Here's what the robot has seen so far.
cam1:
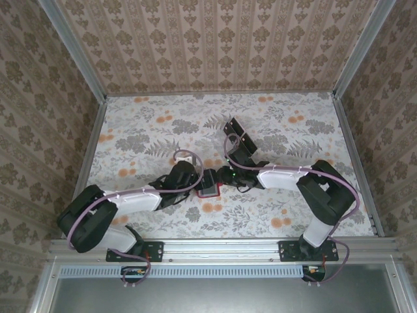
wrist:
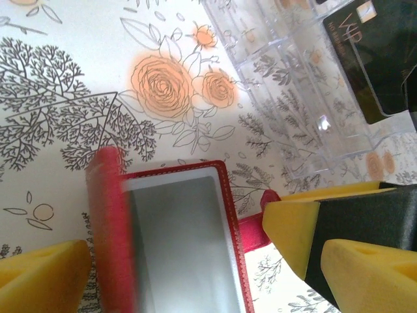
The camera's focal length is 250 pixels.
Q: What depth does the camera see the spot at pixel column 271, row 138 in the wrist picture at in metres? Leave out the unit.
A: 0.198
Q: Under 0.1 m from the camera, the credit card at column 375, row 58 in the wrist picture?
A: no
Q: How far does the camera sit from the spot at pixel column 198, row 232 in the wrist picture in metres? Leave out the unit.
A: 0.138
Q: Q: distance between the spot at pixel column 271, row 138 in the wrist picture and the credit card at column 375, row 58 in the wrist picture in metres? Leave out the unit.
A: 0.090
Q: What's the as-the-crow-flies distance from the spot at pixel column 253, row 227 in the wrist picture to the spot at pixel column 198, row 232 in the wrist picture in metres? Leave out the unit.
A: 0.041
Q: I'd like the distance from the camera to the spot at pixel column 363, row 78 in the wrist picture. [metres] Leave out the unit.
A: 0.183
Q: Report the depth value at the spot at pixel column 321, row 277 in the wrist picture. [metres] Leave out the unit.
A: 0.104
